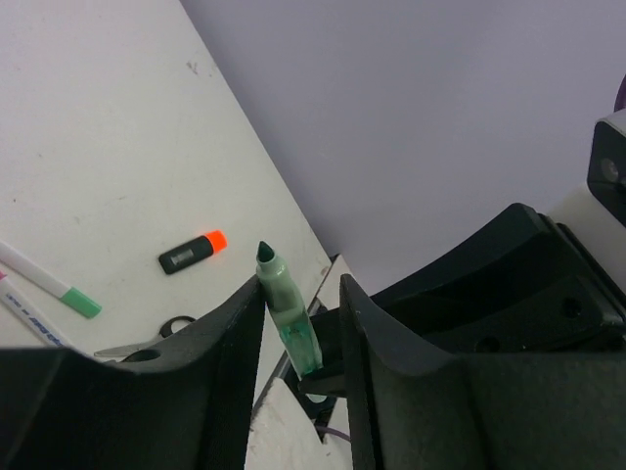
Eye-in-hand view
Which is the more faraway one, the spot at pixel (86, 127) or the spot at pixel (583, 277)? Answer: The spot at pixel (86, 127).
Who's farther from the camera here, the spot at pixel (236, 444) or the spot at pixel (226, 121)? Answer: The spot at pixel (226, 121).
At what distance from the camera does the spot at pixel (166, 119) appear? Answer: Approximately 52.4cm.
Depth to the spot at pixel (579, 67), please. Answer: Approximately 61.6cm.
